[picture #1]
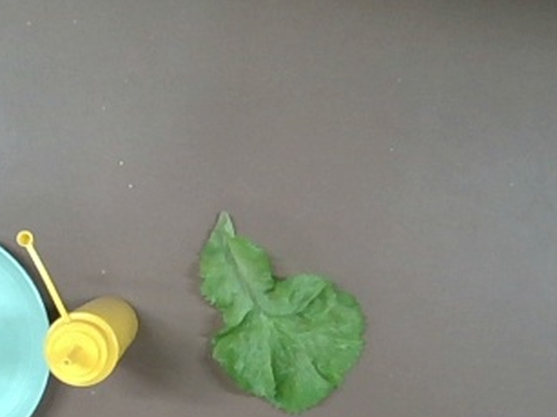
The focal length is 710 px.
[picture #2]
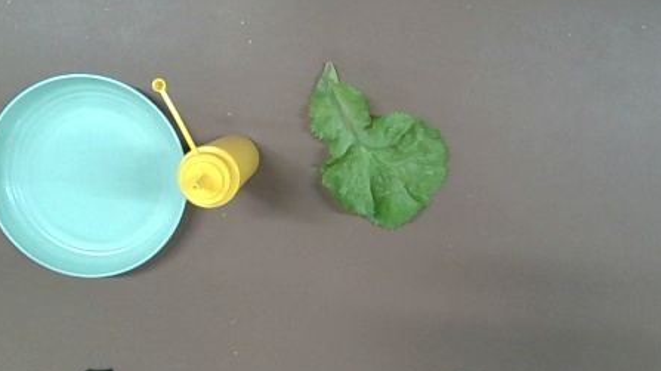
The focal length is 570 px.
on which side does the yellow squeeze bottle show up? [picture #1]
left
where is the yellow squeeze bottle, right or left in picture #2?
left
